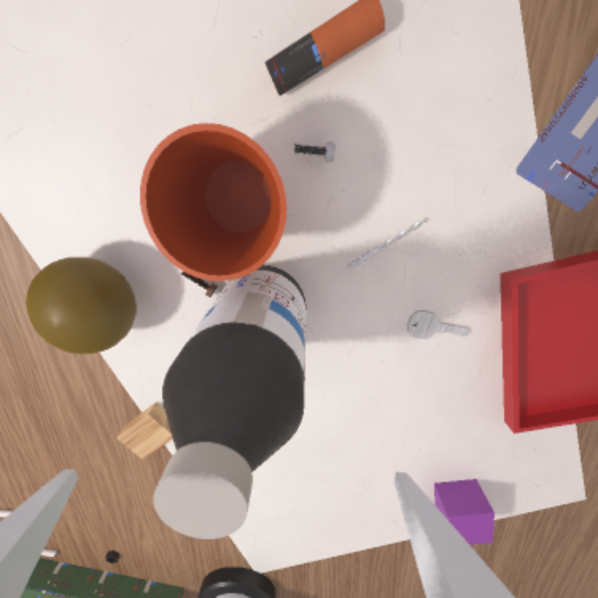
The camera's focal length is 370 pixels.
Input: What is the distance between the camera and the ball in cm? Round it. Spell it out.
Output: Twenty-three centimetres
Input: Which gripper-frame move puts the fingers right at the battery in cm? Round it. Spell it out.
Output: Right: four centimetres, up: thirteen centimetres, forward: seventeen centimetres
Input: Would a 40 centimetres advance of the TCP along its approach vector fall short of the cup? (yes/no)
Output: No
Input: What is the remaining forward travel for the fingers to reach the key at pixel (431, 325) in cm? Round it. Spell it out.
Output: Eighteen centimetres
